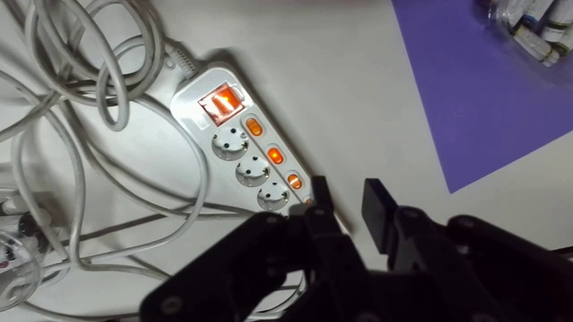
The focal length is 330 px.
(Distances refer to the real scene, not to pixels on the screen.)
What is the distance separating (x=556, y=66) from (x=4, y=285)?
68.3 cm

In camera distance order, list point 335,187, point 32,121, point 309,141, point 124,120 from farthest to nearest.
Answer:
point 335,187
point 309,141
point 32,121
point 124,120

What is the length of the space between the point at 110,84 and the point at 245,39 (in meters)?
0.143

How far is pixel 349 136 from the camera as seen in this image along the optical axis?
1.359ft

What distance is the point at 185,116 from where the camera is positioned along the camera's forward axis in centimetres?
32.6

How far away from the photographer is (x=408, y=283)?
9.2cm

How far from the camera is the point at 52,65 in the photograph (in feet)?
1.046

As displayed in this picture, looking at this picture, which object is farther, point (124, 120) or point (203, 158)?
point (203, 158)

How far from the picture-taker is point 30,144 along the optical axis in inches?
13.76

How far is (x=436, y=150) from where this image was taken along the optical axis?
0.448 m

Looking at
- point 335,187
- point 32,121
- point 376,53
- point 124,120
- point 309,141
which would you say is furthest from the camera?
point 335,187

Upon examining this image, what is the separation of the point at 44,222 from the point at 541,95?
625 millimetres

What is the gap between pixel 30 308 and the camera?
0.426 m

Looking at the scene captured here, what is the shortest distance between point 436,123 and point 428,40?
107 millimetres

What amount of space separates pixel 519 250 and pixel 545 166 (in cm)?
50.3

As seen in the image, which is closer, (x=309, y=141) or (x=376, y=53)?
(x=376, y=53)

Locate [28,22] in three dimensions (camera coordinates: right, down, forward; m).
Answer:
(-0.223, -0.121, 0.282)

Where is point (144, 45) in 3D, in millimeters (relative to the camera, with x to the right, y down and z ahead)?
(-135, -110, 309)

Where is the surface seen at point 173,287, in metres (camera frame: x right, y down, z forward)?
(-0.030, 0.033, 0.086)

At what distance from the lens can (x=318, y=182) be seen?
0.162 meters

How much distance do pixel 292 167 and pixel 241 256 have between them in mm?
282

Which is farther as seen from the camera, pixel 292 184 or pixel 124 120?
pixel 292 184

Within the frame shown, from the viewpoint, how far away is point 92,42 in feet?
1.051
